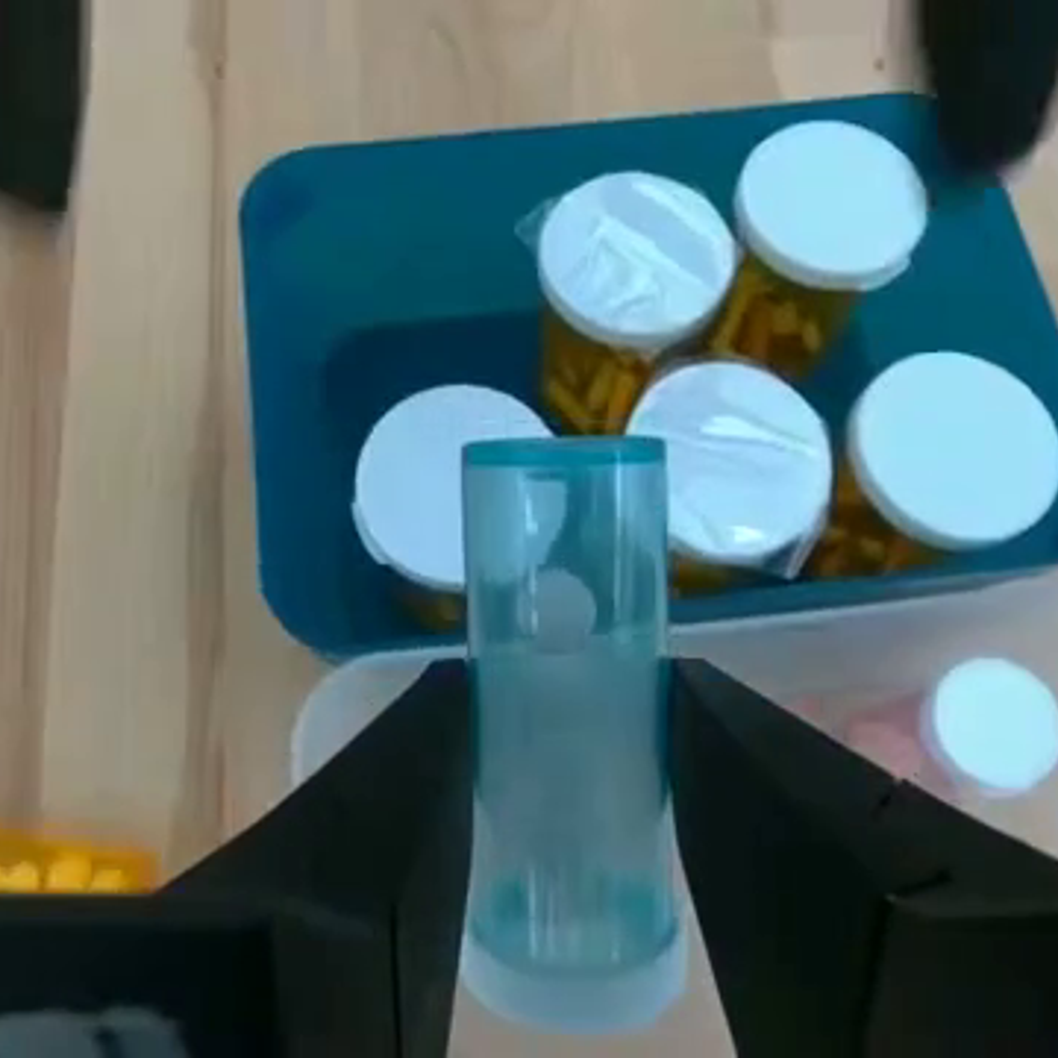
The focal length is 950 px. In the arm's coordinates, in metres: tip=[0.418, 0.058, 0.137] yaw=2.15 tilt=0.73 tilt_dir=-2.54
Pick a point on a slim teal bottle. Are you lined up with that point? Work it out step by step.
Slim teal bottle: at (562, 589)
Going straight down, the gripper lands at: (563, 693)
Offset right in the image ≈ -0.001 m
Offset up in the image ≈ 0.006 m
Image right, in the arm's axes = (cos(yaw), sin(yaw)) = (cos(2.15), sin(2.15)) = (-0.547, 0.837)
Image up, in the arm's axes = (-sin(yaw), cos(yaw)) = (-0.837, -0.547)
Move = offset right × image right + offset up × image up = -0.001 × (-0.547, 0.837) + 0.006 × (-0.837, -0.547) = (-0.004, -0.004) m
Target = tip + move = (0.418, 0.058) + (-0.004, -0.004) = (0.414, 0.054) m
Distance to move = √((-0.004)² + (-0.004)²) = 0.006 m
Lined up (within 0.02 m)? 0.006 < 0.02, so yes
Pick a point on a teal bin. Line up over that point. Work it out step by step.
Teal bin: at (286, 236)
Going straight down, the gripper lands at: (563, 693)
Offset right in the image ≈ -0.058 m
Offset up in the image ≈ 0.132 m
Image right, in the arm's axes = (cos(yaw), sin(yaw)) = (cos(2.15), sin(2.15)) = (-0.547, 0.837)
Image up, in the arm's axes = (-sin(yaw), cos(yaw)) = (-0.837, -0.547)
Move = offset right × image right + offset up × image up = -0.058 × (-0.547, 0.837) + 0.132 × (-0.837, -0.547) = (-0.079, -0.121) m
Target = tip + move = (0.418, 0.058) + (-0.079, -0.121) = (0.339, -0.063) m
Distance to move = √((-0.079)² + (-0.121)²) = 0.145 m
Lined up before the move (within 0.02 m)? 0.145 ≥ 0.02, so no
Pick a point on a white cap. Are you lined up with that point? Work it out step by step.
White cap: at (988, 724)
Going straight down, the gripper lands at: (563, 693)
Offset right in the image ≈ 0.091 m
Offset up in the image ≈ 0.010 m, ignoring height (the point only appears below the landing spot because of the viewpoint)
Image right, in the arm's axes = (cos(yaw), sin(yaw)) = (cos(2.15), sin(2.15)) = (-0.547, 0.837)
Image up, in the arm's axes = (-sin(yaw), cos(yaw)) = (-0.837, -0.547)
Move = offset right × image right + offset up × image up = 0.091 × (-0.547, 0.837) + 0.010 × (-0.837, -0.547) = (-0.058, 0.071) m
Target = tip + move = (0.418, 0.058) + (-0.058, 0.071) = (0.360, 0.129) m
Distance to move = √((-0.058)² + 0.071²) = 0.092 m
Lined up (within 0.02 m)? 0.092 ≥ 0.02, so no
